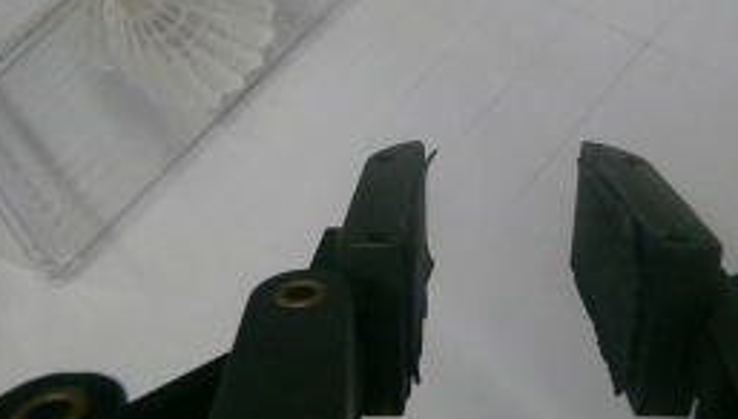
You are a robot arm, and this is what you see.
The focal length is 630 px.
[request] At what distance from the camera does point 469,245 appear in centimeters?
[reply] 19.5 centimetres.
[request] what depth is the shuttlecock located at 185,15 at
(in centimeters)
[reply] 27.2 centimetres.
[request] What's farther from the viewpoint: point 532,121 or point 101,159?
[reply] Point 101,159.
[request] If I'm looking through this camera, how far away is point 99,205 in centimeters?
[reply] 26.2 centimetres.
[request] What's the distance from my viewpoint to point 122,142 in centimeters?
[reply] 27.4 centimetres.
[request] Depth of point 302,159 from the viewer in centimeters?
[reply] 23.6 centimetres.
[request] In this picture, how far from the camera is point 521,225 in centimeters?
[reply] 19.1 centimetres.
[request] What's the length of the vector from the shuttlecock located at 185,15 to point 532,121 in centimeters?
[reply] 15.7 centimetres.
